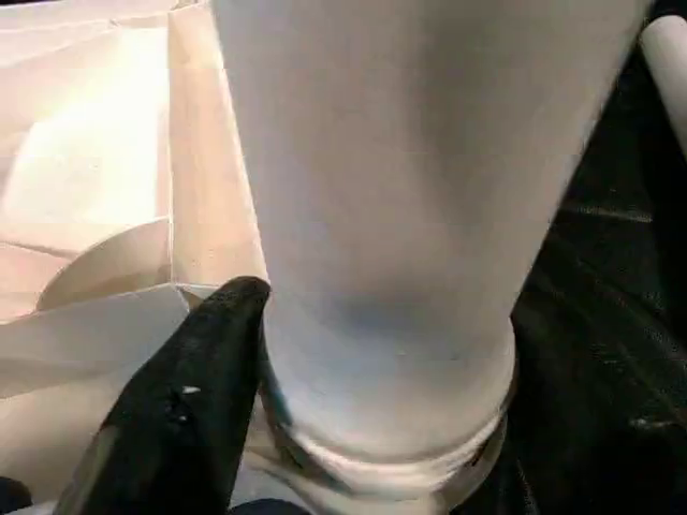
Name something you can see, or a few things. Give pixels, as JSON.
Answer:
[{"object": "leg", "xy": [409, 215]}]

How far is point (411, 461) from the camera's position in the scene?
83 millimetres

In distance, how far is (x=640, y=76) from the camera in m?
0.243

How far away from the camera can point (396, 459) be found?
8.3 cm

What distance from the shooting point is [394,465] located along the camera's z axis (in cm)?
8.3

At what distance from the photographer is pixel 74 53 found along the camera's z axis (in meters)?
0.386
